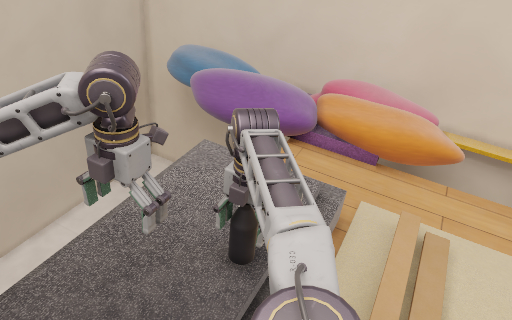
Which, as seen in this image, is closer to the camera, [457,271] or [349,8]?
[457,271]

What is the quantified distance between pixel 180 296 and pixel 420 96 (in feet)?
4.690

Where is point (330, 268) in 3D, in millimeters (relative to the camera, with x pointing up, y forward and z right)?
(-110, 394, 75)

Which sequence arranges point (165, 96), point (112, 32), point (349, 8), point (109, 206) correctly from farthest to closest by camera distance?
point (165, 96)
point (109, 206)
point (112, 32)
point (349, 8)

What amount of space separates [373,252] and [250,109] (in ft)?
2.294

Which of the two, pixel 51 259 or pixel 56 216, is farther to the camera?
pixel 56 216

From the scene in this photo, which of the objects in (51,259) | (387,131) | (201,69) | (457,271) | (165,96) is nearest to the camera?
(51,259)

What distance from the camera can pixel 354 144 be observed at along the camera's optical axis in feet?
5.055

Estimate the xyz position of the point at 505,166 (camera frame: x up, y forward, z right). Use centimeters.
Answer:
(-2.9, 172.6, 110.5)

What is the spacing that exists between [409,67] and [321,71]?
40.5cm

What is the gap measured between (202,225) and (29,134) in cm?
49.3

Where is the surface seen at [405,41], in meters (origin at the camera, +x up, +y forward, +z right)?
(0.509, 1.674, 0.642)

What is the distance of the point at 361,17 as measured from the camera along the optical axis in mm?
1710

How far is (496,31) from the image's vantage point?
1510mm

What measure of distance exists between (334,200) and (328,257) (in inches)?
30.08

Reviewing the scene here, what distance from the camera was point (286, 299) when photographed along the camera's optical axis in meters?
0.354

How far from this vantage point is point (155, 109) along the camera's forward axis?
2551 mm

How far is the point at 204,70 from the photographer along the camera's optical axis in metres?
1.691

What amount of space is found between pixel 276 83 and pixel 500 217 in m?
0.958

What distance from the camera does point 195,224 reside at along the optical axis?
95.7cm

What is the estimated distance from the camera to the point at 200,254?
880 millimetres

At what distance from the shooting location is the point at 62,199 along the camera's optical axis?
2.141 meters

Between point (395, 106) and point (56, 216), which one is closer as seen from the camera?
point (395, 106)
